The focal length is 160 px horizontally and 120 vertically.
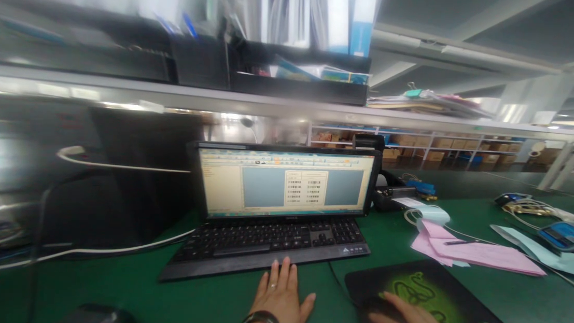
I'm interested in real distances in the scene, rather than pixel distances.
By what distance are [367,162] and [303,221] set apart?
0.301 meters

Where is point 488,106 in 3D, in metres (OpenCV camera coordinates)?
(0.532, -0.199, 0.316)

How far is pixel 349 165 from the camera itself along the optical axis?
1.334 ft

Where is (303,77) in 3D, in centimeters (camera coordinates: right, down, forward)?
(3.2, -20.8, 31.0)

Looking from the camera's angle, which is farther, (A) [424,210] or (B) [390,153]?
(B) [390,153]

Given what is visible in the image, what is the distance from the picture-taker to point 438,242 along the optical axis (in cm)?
38.4

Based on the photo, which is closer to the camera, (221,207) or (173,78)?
(173,78)

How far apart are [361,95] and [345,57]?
10.1 cm

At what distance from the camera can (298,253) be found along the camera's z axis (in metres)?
0.393

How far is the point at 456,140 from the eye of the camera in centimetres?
424.3

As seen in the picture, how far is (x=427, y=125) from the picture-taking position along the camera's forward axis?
358 millimetres

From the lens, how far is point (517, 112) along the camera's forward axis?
0.337m

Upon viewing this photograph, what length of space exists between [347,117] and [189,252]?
53.6 cm

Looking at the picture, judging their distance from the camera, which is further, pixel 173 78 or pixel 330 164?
pixel 330 164

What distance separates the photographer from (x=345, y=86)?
298 millimetres

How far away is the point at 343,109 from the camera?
1.126 ft

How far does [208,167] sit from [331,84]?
14.08 inches

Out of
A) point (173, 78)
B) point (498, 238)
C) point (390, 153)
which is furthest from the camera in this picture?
point (390, 153)

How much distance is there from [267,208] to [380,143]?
72.6 cm

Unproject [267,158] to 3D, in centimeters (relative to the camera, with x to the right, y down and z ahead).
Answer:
(-4.2, -1.1, 41.4)

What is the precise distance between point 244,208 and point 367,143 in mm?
702

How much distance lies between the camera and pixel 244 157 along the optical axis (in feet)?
1.367

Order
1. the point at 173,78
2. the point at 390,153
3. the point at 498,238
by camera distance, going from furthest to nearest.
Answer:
the point at 390,153 > the point at 498,238 > the point at 173,78
